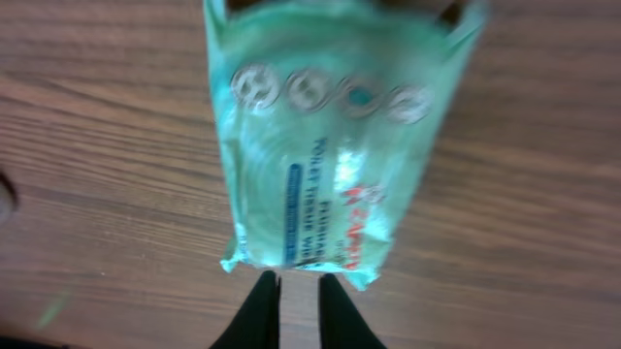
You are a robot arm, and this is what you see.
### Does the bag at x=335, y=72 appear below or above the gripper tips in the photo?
above

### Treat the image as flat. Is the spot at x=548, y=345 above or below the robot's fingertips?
below

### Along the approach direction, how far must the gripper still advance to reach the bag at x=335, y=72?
2.0 cm

